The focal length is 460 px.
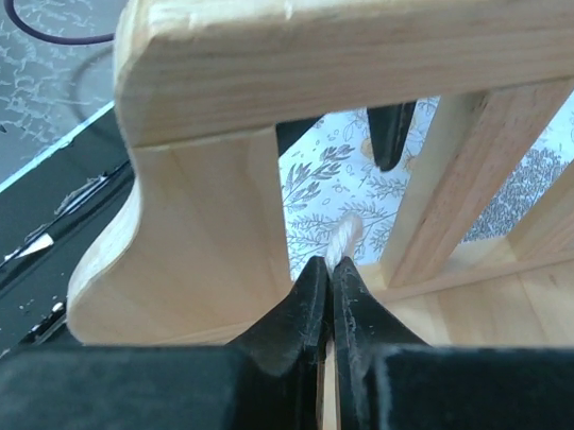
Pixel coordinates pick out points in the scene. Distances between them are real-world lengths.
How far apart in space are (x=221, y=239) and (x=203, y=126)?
0.172 ft

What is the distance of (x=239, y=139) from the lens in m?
0.097

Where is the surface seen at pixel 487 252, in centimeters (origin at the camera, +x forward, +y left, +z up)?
(23.8, -10.8, -2.0)

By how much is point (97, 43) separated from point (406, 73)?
0.488 m

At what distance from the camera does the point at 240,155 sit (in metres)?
0.102

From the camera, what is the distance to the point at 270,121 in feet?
0.311

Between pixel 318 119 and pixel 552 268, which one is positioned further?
pixel 318 119

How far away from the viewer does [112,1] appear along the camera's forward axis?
52.9 cm

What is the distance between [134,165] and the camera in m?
0.100

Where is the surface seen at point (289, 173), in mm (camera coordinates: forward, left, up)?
(414, -3, 37)

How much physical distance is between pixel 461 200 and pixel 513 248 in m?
0.109

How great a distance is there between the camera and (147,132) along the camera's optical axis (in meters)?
0.091

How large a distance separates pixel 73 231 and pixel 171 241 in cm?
30.0

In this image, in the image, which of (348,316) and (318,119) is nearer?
(348,316)

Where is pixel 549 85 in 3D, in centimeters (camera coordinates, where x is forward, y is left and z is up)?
(10.0, -6.1, 3.0)

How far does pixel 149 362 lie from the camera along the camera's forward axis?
34mm

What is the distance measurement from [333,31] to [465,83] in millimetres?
35

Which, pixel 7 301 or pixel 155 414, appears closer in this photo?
pixel 155 414

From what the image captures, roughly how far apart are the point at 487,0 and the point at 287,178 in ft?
1.105

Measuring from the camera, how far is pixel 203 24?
74mm

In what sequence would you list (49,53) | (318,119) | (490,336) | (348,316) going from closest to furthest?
(348,316) → (490,336) → (318,119) → (49,53)

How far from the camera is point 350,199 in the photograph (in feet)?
1.308

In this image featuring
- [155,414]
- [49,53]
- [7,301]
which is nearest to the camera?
[155,414]
